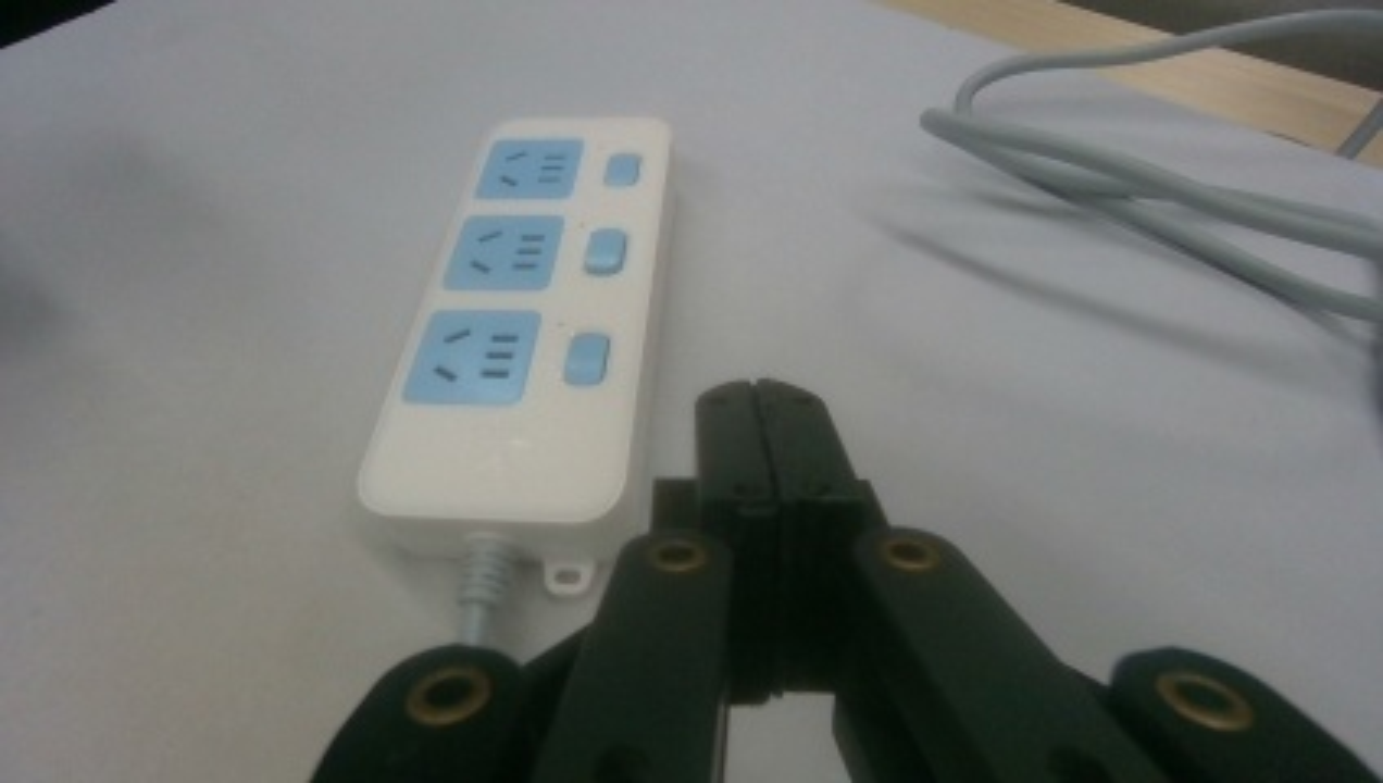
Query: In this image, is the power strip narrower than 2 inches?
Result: nope
